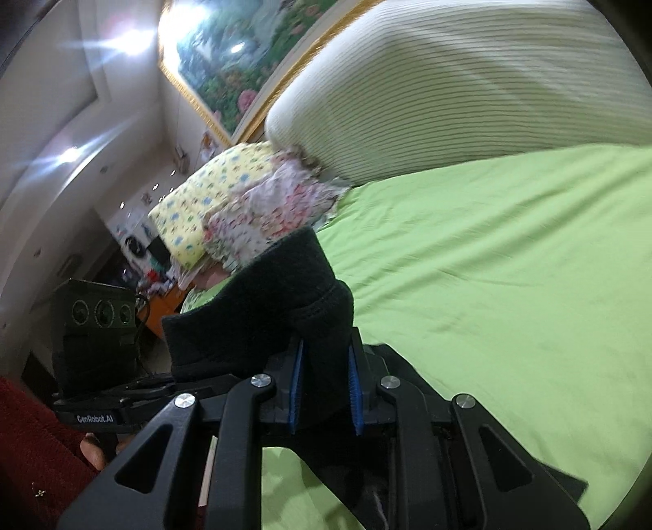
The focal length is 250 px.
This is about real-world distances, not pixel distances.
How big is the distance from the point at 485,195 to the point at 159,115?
3049 millimetres

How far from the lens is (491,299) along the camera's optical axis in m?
0.25

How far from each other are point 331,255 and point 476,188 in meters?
0.33

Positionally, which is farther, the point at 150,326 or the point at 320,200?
the point at 150,326

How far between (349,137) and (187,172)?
8.698 feet

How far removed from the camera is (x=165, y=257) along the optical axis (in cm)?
248.8

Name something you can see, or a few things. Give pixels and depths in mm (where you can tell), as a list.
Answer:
- large cream ribbed pillow [469, 82]: 280 mm
- pants [277, 310]
- sheet [509, 285]: 238 mm

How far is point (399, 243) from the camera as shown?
0.42 m

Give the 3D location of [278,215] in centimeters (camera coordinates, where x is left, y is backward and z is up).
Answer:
(13.6, -72.5, 16.2)

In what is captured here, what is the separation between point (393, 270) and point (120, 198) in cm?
336.4

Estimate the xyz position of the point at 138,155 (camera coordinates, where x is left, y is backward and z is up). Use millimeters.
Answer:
(2283, -2214, 1410)

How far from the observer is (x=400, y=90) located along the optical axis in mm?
375

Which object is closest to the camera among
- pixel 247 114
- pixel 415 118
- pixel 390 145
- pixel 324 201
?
pixel 415 118

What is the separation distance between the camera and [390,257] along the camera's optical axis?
1.344 ft

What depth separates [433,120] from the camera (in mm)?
385

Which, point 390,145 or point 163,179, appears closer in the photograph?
point 390,145

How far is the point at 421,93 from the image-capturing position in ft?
1.17

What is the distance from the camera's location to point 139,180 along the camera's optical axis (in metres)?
2.35
